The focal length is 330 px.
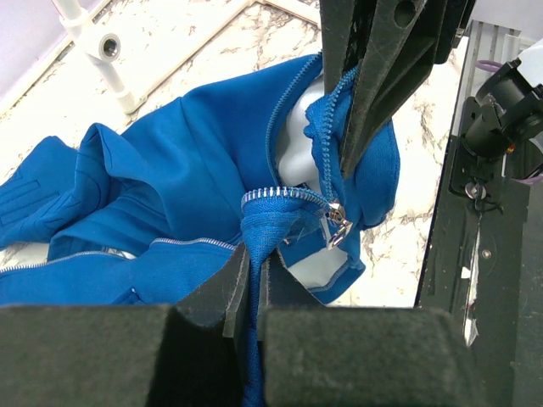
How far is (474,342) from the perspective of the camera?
0.412 m

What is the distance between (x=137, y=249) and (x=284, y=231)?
1.009 feet

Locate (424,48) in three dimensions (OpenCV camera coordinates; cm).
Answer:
(7.3, -7.7, 15.9)

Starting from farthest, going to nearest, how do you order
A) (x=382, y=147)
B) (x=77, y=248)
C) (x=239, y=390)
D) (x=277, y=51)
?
(x=277, y=51), (x=77, y=248), (x=382, y=147), (x=239, y=390)

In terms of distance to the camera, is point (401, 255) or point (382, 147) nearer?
point (382, 147)

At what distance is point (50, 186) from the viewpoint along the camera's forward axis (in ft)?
1.507

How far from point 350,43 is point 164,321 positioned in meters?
0.144

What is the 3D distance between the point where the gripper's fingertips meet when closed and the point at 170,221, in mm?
223

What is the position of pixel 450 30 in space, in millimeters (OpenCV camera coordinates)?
(84, -84, 156)

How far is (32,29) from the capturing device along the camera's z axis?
1.951 feet

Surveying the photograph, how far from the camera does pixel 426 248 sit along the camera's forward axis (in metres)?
0.467

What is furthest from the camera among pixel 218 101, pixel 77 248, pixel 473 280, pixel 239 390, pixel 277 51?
pixel 277 51

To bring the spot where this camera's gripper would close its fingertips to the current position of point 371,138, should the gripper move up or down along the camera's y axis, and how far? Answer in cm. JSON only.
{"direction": "up", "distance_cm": 5.6}

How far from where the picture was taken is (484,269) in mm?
452

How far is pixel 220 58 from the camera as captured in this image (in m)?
0.620

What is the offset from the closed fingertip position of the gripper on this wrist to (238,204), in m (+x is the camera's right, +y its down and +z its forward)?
(-0.034, -0.022, 0.230)

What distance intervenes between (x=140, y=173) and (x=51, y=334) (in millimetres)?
325

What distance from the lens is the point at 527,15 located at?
2.030 feet

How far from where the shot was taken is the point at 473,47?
63.7 centimetres

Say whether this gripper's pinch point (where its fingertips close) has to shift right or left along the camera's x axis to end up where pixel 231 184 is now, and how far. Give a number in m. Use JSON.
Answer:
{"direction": "left", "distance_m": 0.043}

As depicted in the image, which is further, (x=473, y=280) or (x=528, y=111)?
(x=473, y=280)

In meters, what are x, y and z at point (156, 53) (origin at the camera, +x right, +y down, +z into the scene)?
(-0.224, -0.292, 0.626)

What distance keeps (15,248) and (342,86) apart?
513 mm

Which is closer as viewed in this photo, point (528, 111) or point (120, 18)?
point (528, 111)

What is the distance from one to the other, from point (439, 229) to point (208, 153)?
34.0cm

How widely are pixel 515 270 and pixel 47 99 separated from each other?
79.1 cm

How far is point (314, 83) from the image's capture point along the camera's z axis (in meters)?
0.187
